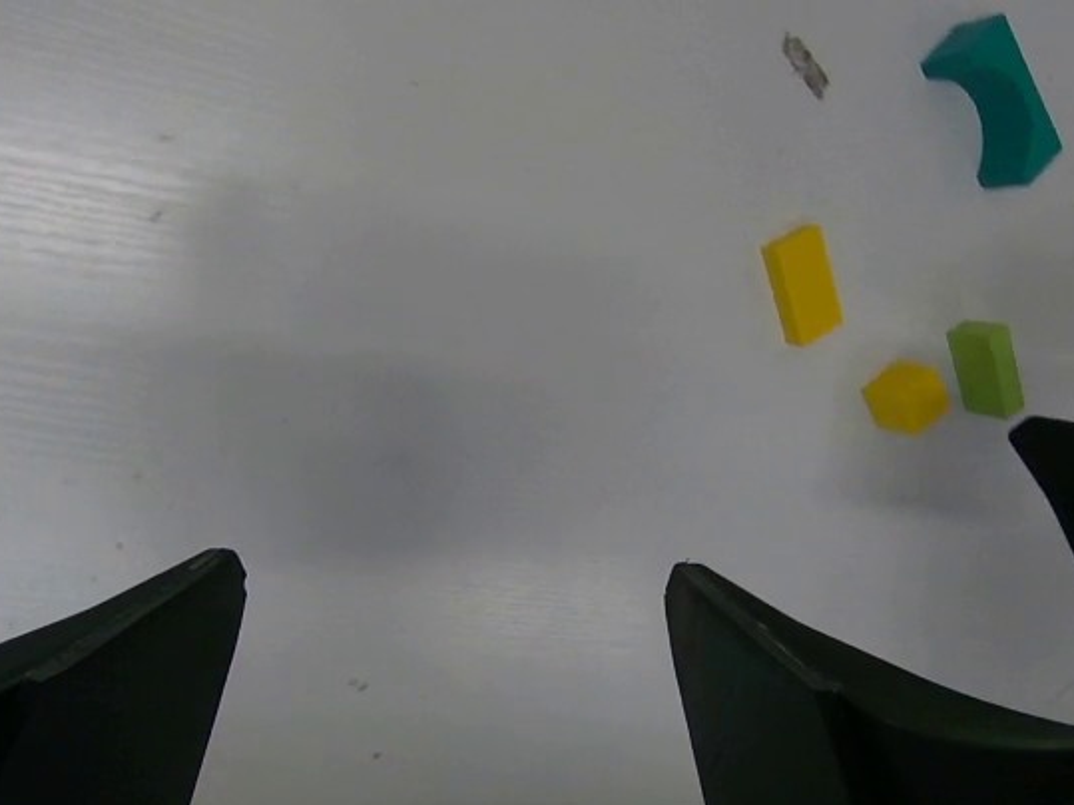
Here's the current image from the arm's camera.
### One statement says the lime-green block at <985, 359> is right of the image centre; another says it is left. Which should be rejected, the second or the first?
The second.

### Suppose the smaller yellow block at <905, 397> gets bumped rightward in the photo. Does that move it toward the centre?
No.

